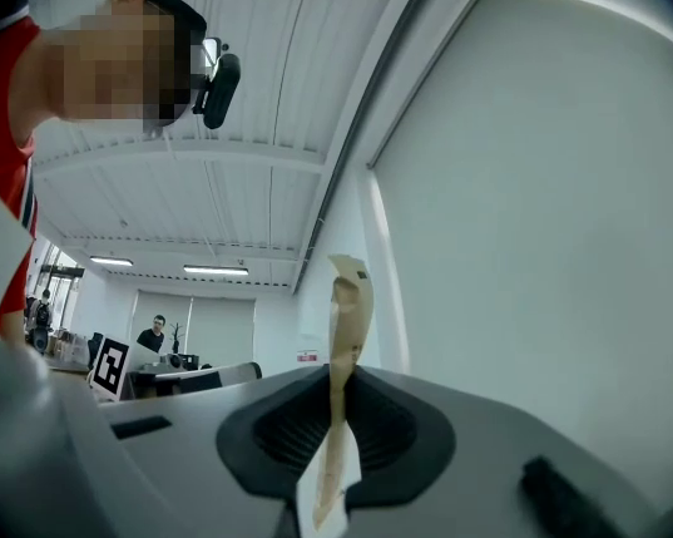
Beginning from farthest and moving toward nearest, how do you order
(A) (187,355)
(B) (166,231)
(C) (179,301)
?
(C) (179,301)
(A) (187,355)
(B) (166,231)

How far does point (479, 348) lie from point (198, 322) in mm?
5235

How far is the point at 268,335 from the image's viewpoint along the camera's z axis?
415.9 centimetres

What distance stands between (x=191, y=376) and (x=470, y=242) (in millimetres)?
812

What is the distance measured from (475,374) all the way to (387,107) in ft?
5.000

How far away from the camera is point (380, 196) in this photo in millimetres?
1297

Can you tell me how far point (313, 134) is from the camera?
4.850 ft

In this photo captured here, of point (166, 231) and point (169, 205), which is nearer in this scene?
point (169, 205)

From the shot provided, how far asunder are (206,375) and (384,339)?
0.872 m

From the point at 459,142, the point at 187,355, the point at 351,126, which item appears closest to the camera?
the point at 459,142

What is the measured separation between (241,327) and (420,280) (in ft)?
14.750

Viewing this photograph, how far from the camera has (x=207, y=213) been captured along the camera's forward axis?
2.216 metres

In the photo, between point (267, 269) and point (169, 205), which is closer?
point (169, 205)

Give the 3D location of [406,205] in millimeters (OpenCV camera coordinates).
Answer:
(396, -363, 1003)

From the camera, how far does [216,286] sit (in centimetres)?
426.7

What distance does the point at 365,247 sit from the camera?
1.105 meters

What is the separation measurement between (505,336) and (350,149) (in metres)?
1.667

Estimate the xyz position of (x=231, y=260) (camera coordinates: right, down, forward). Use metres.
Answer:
(-1.989, -0.170, 3.310)

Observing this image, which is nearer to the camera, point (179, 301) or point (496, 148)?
point (496, 148)

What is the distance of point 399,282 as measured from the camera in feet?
3.351

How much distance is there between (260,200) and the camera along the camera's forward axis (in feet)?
6.983

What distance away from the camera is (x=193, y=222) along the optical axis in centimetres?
232.5

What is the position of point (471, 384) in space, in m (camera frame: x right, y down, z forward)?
(0.479, 0.408, 0.519)
